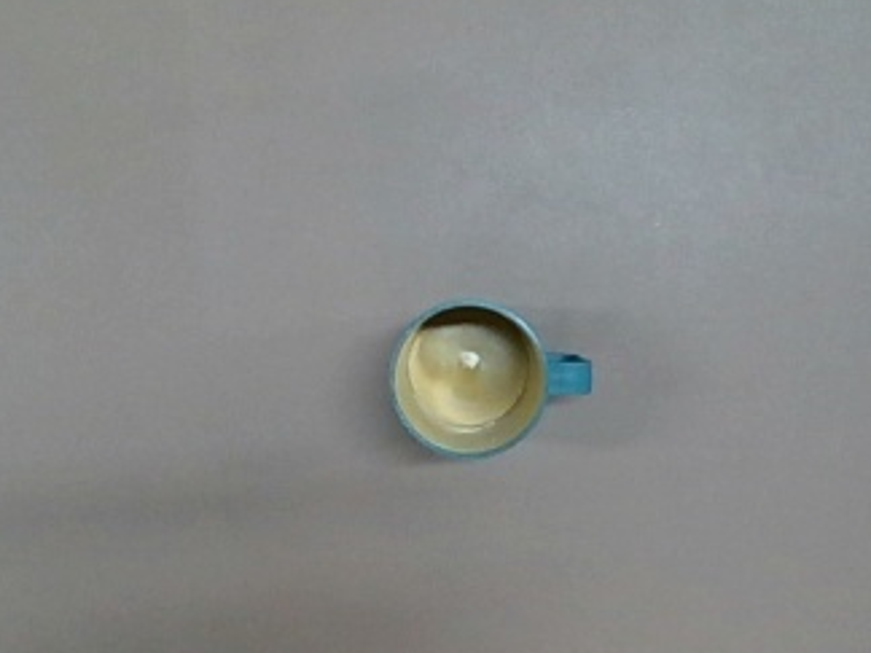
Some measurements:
Q1. if the fingers only open to 60 millimetres, is the cup narrow enough for them? Answer in JSON.
A1. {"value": false}

Q2. Which 3D move takes the small handle at x=565, y=372 to the cup at x=477, y=380, stated as camera left/right, up/down and forward/back distances? Report lengths in mm. Roughly is fine. Count left and down and forward as positive. Answer in JSON.
A2. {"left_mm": 50, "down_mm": 1, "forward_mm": 34}

